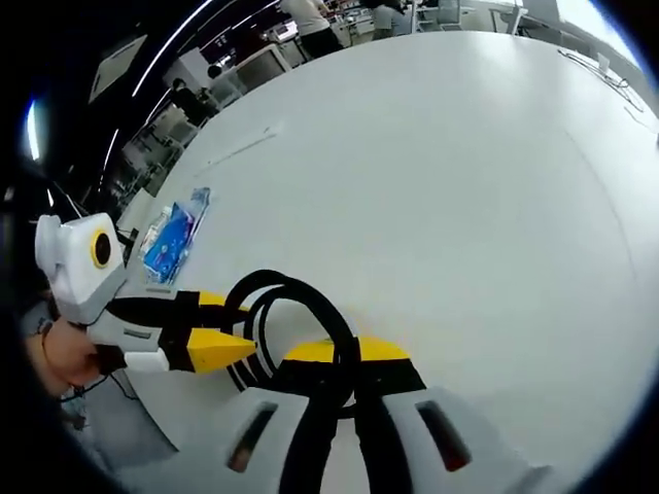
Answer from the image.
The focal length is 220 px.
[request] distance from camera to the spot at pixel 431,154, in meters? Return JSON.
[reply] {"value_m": 0.198}
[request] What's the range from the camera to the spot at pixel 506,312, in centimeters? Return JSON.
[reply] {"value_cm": 11.1}
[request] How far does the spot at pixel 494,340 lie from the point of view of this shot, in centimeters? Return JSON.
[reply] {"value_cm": 10.6}
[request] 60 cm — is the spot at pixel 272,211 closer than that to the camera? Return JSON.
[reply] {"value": true}
